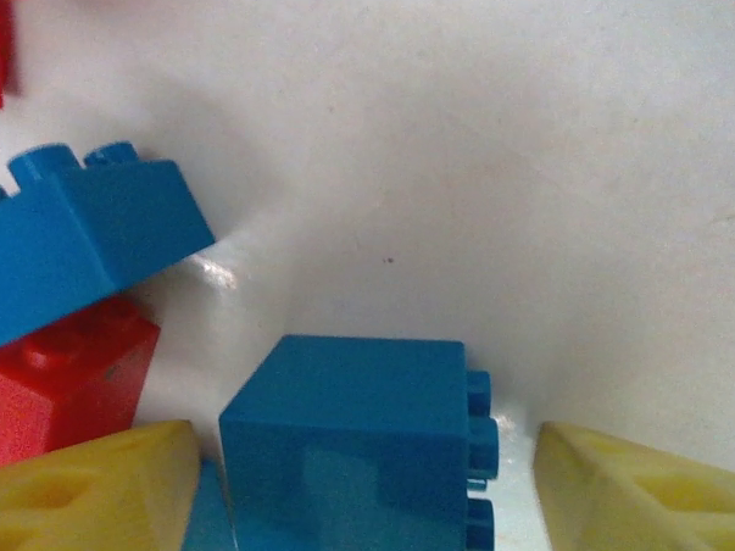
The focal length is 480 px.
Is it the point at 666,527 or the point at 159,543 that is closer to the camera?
the point at 666,527

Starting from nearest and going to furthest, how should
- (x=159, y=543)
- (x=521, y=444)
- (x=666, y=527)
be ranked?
1. (x=666, y=527)
2. (x=159, y=543)
3. (x=521, y=444)

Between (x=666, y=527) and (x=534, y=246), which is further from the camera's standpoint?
(x=534, y=246)

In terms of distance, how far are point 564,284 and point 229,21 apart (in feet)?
0.26

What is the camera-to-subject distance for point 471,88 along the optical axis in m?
0.08

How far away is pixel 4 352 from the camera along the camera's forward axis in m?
0.08

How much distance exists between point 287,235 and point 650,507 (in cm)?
7.4

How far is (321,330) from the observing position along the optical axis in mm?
101

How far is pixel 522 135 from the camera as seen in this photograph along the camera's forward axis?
8.3cm

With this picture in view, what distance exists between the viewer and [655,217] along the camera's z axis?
84 mm

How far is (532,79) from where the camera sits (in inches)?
3.17

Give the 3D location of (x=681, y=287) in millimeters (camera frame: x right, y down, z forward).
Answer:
(56, 2, 86)

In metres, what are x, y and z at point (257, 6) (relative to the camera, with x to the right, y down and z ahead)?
(-0.020, -0.048, 0.085)

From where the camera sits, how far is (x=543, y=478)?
0.300 ft

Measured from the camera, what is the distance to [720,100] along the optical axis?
77 mm

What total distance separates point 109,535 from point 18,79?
0.295 ft

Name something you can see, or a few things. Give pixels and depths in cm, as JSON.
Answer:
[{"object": "blue brick", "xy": [344, 458], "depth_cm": 7.2}]
